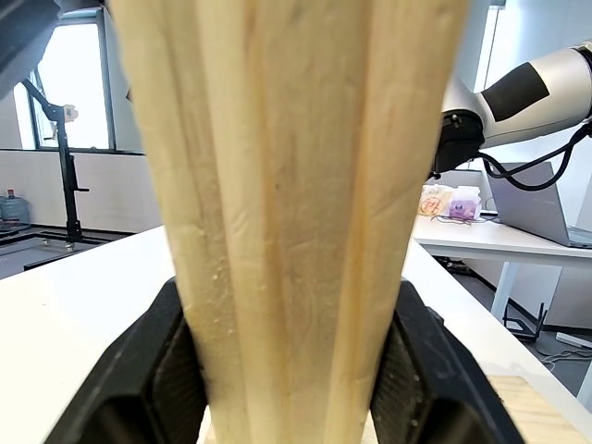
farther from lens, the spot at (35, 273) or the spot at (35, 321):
The spot at (35, 273).
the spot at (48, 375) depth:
25.0 centimeters.
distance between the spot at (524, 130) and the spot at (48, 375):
49.6 centimeters.
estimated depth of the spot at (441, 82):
4.3 centimeters.
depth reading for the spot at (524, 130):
27.0 centimeters.
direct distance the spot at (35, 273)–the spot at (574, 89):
71.8 centimeters.
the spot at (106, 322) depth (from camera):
33.5 centimeters.
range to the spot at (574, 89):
24.5 centimeters.
